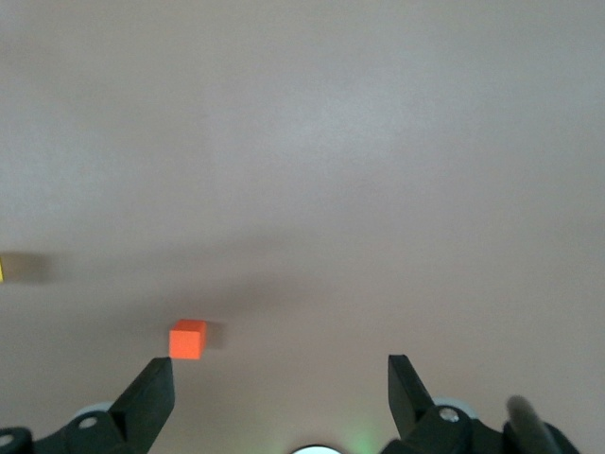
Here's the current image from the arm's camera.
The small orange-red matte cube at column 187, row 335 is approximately 0.06 meters in width.
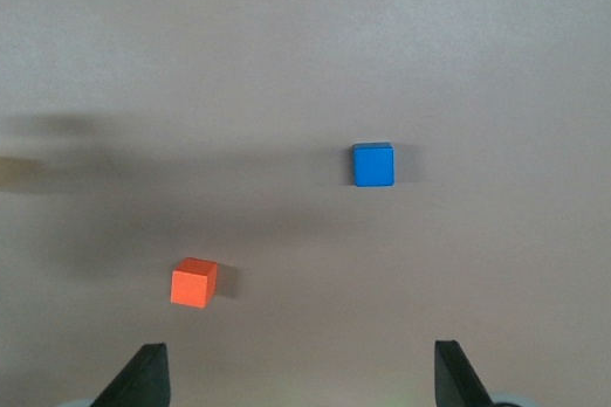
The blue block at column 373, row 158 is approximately 0.05 meters in width.
